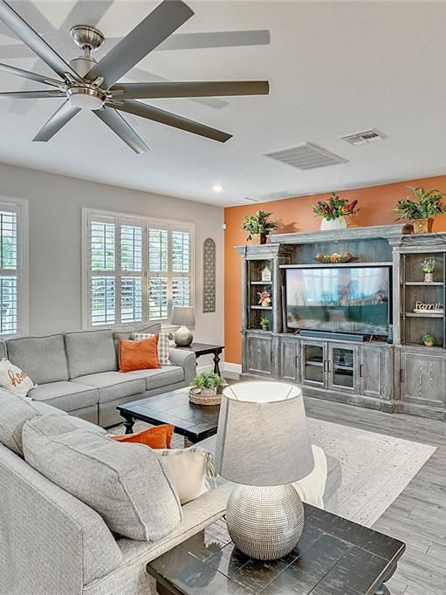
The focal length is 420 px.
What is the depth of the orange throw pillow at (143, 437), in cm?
193.6
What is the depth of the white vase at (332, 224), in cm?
550.4
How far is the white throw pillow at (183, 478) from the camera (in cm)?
163.7
